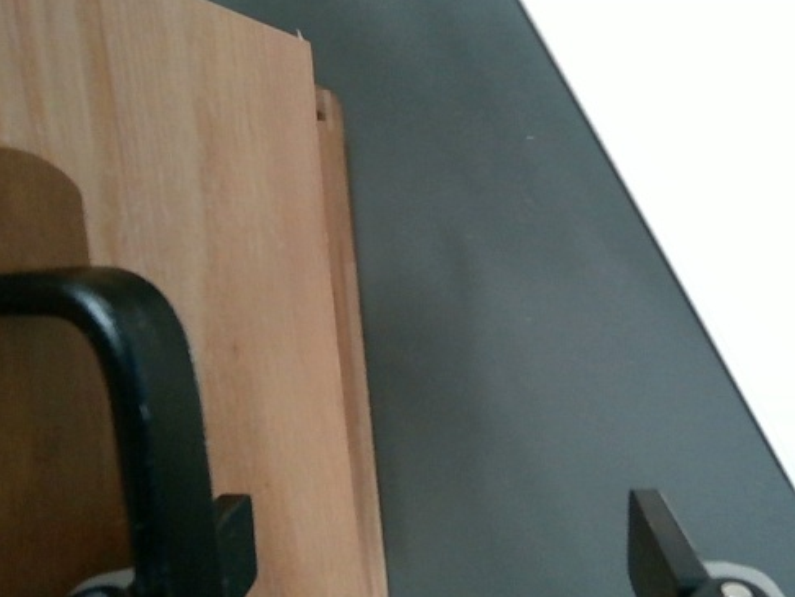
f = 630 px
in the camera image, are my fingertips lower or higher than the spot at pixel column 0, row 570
Higher.
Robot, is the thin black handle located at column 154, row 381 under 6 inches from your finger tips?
Yes.
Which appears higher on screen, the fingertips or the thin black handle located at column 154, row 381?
The thin black handle located at column 154, row 381.
